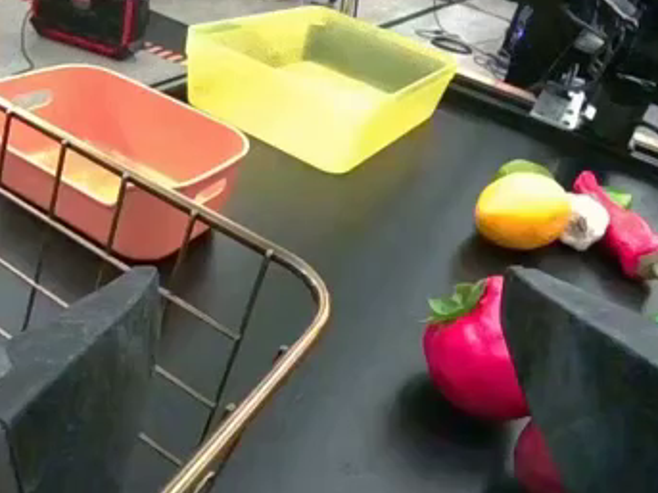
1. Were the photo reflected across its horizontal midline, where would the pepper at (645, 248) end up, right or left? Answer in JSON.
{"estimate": "right"}
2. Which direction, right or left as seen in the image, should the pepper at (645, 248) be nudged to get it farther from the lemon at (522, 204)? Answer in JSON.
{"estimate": "right"}
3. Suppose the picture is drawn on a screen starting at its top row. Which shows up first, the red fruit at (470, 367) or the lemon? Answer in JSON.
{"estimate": "the lemon"}
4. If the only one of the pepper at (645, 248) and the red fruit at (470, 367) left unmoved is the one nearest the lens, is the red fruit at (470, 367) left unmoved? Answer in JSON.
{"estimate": "yes"}
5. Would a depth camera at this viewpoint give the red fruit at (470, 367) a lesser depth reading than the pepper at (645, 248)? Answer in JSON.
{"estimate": "yes"}
